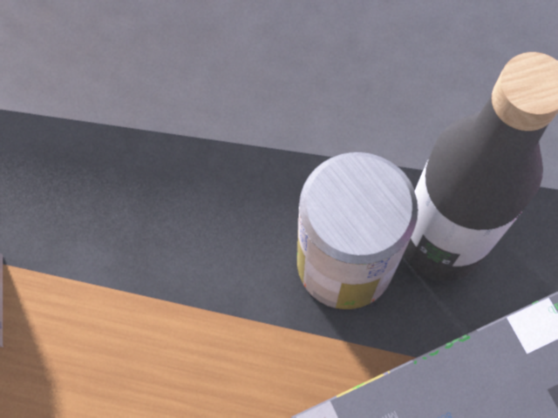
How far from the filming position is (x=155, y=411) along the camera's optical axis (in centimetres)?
54.1

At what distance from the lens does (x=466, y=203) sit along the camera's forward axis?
0.434 m

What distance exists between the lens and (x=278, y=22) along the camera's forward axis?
86.8cm

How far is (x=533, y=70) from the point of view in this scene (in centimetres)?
36.2

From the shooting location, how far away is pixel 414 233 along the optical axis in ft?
1.720

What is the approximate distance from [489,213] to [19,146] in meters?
0.347

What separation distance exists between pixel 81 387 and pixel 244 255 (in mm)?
139

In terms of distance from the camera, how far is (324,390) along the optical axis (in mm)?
544

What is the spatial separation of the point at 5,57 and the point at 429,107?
53.3 cm

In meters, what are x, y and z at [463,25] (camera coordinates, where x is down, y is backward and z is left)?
(-0.181, -0.819, -0.182)

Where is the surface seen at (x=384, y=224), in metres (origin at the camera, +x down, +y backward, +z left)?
(0.008, -0.454, -0.057)

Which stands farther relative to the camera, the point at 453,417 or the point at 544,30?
the point at 544,30

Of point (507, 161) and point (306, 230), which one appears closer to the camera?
point (507, 161)

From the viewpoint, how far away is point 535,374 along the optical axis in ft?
1.083

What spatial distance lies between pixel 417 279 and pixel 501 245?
6.5 cm

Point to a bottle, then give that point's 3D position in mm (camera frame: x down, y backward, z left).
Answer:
[484, 171], at (-18, -413, -102)

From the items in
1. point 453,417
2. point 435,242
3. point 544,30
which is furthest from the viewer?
point 544,30

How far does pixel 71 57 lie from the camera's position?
1.020m
